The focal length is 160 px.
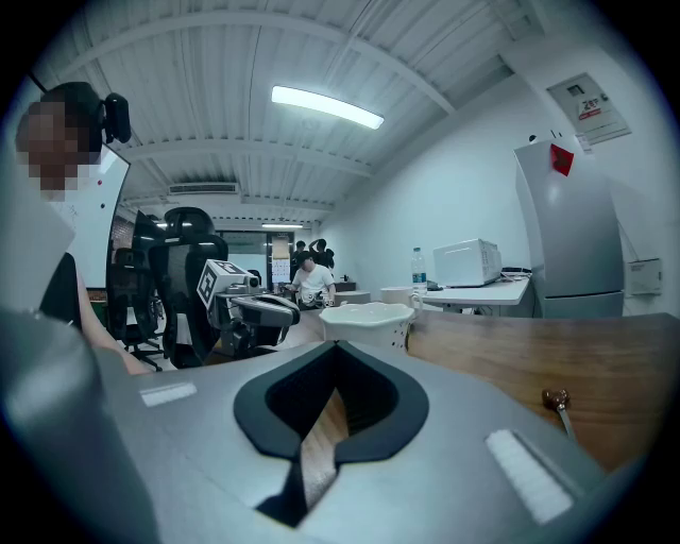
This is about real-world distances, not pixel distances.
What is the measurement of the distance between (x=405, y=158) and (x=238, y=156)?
269.8cm

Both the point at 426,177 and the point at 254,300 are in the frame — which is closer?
the point at 254,300

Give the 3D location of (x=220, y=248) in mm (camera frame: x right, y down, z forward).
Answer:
(-536, -92, 627)

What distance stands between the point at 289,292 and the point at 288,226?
122.50 inches

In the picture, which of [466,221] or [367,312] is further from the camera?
[466,221]

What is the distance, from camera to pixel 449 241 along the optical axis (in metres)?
1.548

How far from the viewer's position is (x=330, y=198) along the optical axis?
3.898m

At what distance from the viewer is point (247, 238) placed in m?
4.290

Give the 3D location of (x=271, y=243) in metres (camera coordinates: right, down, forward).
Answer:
(-1.916, -0.696, 4.323)

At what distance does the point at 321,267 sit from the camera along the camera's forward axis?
2.060m

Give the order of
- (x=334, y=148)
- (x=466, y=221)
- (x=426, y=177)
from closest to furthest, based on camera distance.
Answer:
(x=466, y=221), (x=426, y=177), (x=334, y=148)

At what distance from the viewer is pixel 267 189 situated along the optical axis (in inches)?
130.36

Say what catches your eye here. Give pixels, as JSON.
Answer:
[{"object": "small brown-knobbed metal stem", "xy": [556, 405]}]

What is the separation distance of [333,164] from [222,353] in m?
2.912

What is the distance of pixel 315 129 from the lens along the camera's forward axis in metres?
1.830

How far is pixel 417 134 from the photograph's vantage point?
1755 millimetres

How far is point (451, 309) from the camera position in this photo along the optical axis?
0.626 m

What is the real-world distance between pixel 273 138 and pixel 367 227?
2.168 m
